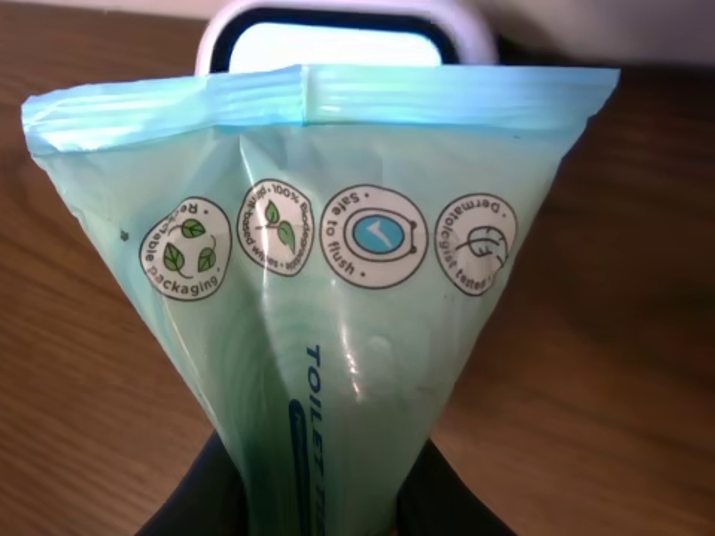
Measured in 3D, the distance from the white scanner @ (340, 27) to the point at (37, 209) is 183 mm.
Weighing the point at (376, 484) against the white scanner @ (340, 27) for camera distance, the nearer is the point at (376, 484).
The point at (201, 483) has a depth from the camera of 59 mm.
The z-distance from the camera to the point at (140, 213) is 69 mm.
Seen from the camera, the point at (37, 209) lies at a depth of 236 mm.
